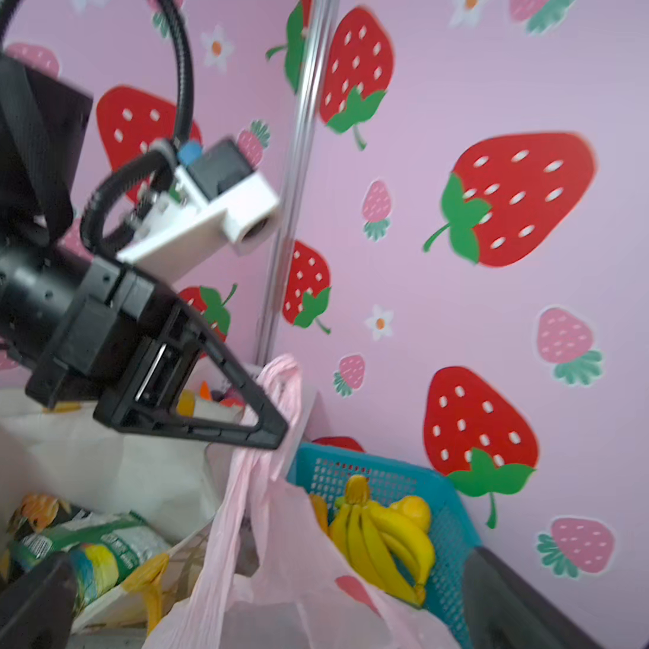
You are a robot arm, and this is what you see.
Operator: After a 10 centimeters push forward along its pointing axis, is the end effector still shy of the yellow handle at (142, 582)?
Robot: yep
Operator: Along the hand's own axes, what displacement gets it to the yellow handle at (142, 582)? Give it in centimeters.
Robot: left: 9.7, down: 21.0, forward: 14.3
